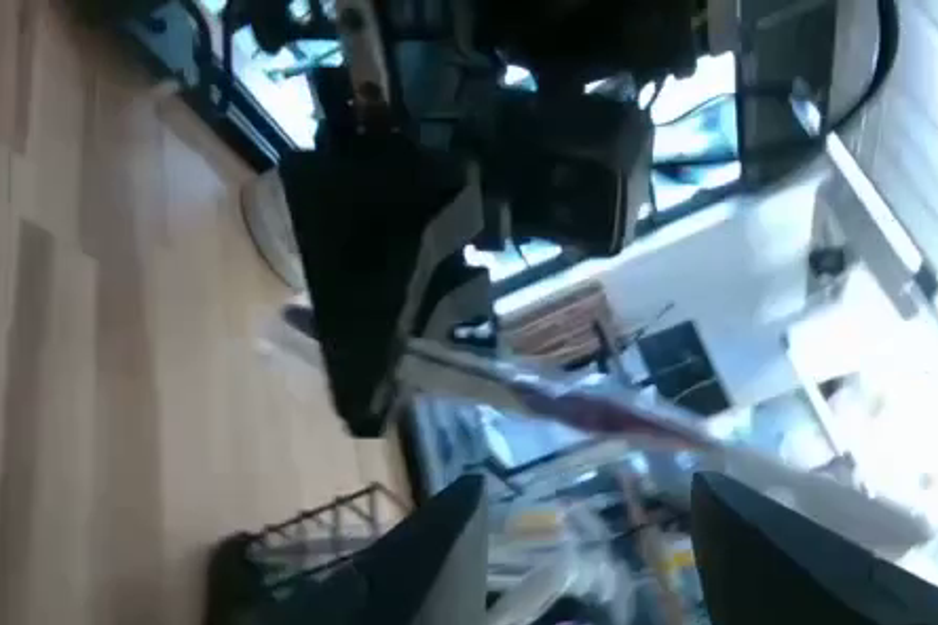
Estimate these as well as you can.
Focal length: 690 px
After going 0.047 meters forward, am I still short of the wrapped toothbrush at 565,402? yep
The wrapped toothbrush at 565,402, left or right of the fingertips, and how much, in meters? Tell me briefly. Looks like 0.003 meters to the left.
